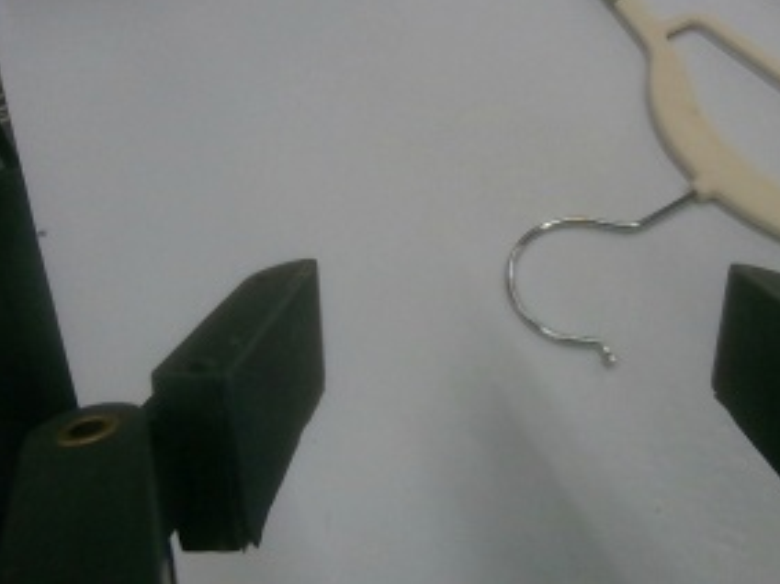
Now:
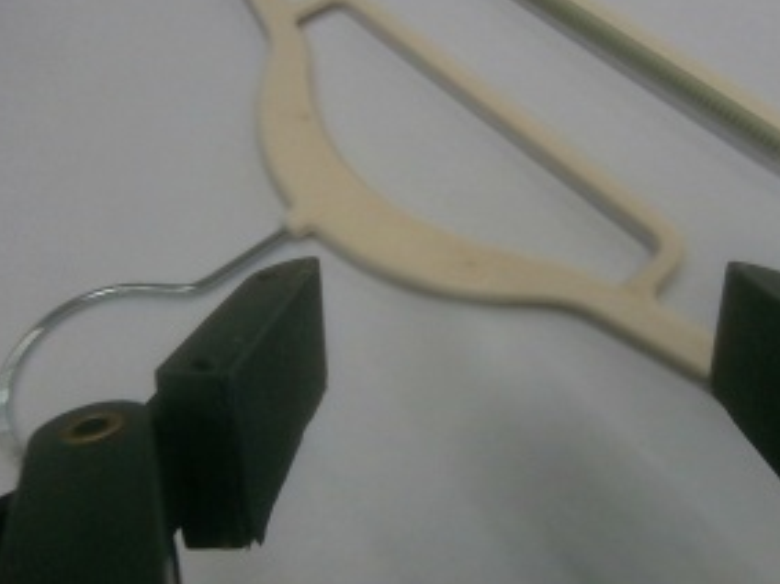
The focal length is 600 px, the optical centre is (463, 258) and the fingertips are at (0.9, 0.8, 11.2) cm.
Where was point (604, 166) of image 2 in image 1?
out of view
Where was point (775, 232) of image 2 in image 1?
out of view
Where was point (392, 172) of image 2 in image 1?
[767, 161]
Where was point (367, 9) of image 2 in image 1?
[722, 32]
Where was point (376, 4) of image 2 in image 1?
[729, 28]
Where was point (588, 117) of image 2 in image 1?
out of view
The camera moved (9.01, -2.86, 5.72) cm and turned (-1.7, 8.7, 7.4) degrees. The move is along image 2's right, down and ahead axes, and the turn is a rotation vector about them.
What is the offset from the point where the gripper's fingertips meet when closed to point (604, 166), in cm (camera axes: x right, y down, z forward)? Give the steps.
In image 1: out of view, so can't triangulate
Depth ≈ 17.2 cm
Right of the camera = (x − centre x) × depth / focal length = (604 − 463) × 17.2 / 600 = 4.0 cm
Down from the camera = (y − centre y) × depth / focal length = (166 − 258) × 17.2 / 600 = -2.6 cm
From the fingertips = (right, down, depth) − fingertips = (4.0, -2.6, 17.2) − (0.9, 0.8, 11.2) = (3.1, -3.4, 6.0) cm
Would the fingertips close on that exact spot? no
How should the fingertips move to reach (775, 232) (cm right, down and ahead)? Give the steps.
In image 1: out of view, so can't triangulate
Depth ≈ 16.0 cm
Right of the camera = (x − centre x) × depth / focal length = (775 − 463) × 16.0 / 600 = 8.3 cm
Down from the camera = (y − centre y) × depth / focal length = (232 − 258) × 16.0 / 600 = -0.7 cm
From the fingertips = (right, down, depth) − fingertips = (8.3, -0.7, 16.0) − (0.9, 0.8, 11.2) = (7.4, -1.5, 4.8) cm
Would the fingertips close on that exact spot? no
